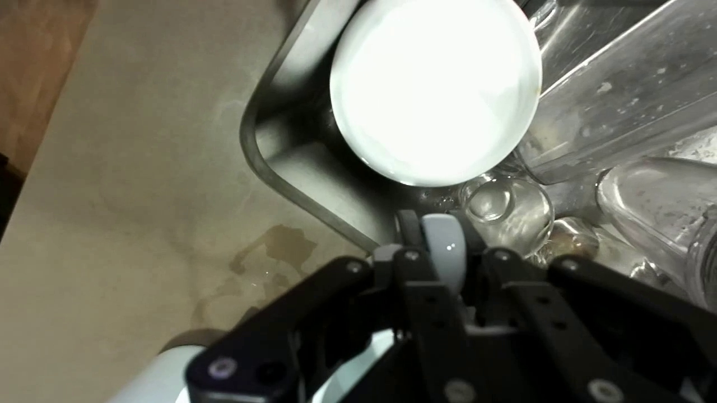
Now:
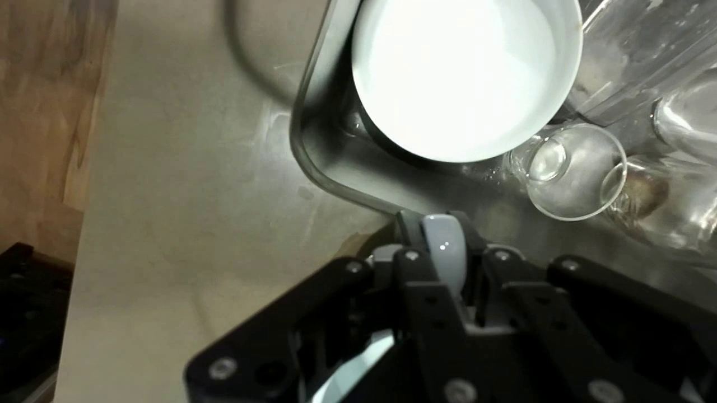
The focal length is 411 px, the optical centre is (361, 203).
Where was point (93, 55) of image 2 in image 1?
out of view
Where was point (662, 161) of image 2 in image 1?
[594, 230]
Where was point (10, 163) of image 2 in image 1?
[5, 70]
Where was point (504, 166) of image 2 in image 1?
[455, 197]
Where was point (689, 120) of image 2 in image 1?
[622, 198]
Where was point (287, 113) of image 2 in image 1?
[244, 101]
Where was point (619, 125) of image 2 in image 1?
[568, 186]
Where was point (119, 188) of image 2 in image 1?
[77, 130]
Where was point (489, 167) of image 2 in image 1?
[441, 194]
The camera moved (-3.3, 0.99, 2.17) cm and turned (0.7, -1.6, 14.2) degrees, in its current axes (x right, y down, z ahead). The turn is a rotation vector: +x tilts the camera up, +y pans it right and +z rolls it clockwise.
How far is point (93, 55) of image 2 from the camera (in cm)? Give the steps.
In image 1: out of view, so can't triangulate
Estimated depth ≈ 119.0 cm
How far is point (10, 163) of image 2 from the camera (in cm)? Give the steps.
In image 1: (5, 70)
Lens distortion: small
Corrected for the turn = (5, 70) rotated by (-0.7, 1.6, -14.2) degrees = (5, 166)
Parallax in x = 5 − 10 = -5 px, too small to triangulate
Estimated depth ≈ 130.6 cm
